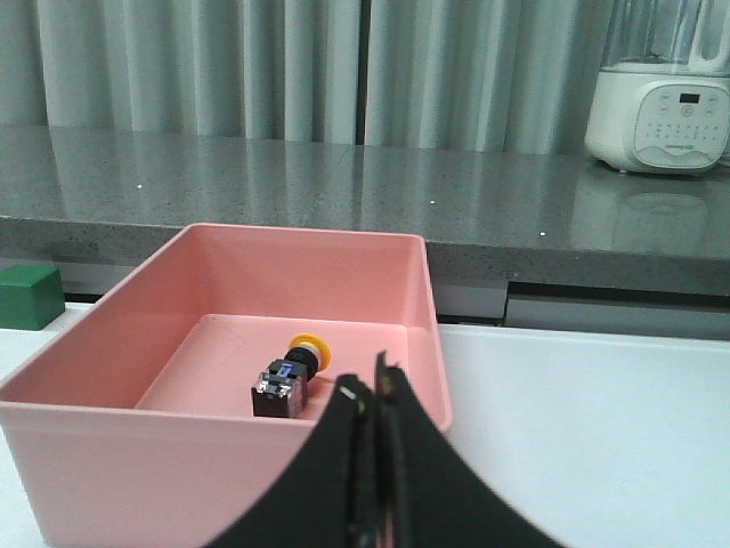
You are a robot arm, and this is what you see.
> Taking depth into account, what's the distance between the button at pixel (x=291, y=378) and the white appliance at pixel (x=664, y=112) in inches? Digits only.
30.2
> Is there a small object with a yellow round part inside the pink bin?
Yes, a small black object with a yellow round part is lying in the bin.
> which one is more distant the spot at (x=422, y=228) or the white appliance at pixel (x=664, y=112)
white appliance at pixel (x=664, y=112)
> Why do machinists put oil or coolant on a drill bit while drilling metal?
It reduces friction and heat, which helps the bit cut cleanly and last longer.
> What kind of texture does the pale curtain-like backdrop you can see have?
It has vertical folds or ridges running down it.
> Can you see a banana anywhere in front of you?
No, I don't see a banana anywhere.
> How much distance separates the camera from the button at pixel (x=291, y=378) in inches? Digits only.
16.8
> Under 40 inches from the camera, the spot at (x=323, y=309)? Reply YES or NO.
YES
